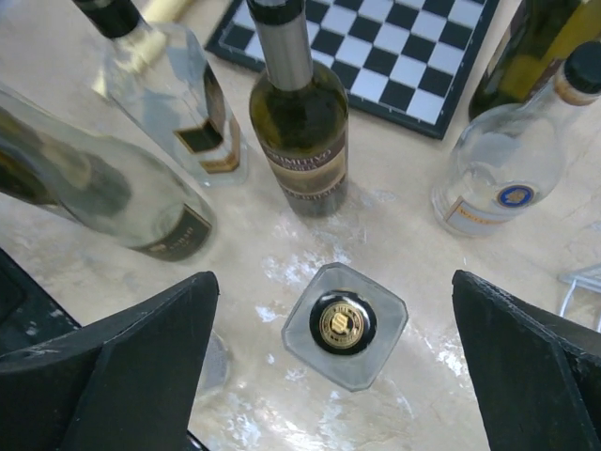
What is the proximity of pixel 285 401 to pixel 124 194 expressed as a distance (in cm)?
25.9

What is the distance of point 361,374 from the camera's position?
24.1 centimetres

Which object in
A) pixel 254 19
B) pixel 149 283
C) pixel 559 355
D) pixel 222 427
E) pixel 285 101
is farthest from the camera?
pixel 149 283

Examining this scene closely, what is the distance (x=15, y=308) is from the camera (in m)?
0.475

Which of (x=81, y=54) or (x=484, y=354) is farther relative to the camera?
(x=81, y=54)

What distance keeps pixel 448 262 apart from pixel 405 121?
17.0 cm

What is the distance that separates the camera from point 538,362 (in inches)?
3.51

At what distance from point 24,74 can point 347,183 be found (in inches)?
17.69

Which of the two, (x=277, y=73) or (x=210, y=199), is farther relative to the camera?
(x=210, y=199)

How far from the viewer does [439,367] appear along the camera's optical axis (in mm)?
413

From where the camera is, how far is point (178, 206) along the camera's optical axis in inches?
14.58

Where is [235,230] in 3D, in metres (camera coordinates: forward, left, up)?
(0.477, 0.074, -0.006)

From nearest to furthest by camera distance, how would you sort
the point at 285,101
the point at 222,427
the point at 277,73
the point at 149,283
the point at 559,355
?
the point at 559,355 → the point at 277,73 → the point at 285,101 → the point at 222,427 → the point at 149,283

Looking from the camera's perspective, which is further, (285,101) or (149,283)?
(149,283)

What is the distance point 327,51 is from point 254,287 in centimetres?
29.8

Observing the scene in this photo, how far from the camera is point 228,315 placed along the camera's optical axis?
0.453 m

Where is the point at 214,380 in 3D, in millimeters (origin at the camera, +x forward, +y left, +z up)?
(416, 86, -156)

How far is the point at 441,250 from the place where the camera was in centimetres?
44.3

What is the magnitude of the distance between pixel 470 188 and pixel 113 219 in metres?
0.291

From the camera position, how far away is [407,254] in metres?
0.447

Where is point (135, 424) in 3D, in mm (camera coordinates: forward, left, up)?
(95, 37, -45)

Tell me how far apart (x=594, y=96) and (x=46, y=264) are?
0.548 meters

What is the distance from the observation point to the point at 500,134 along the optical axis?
29.6cm
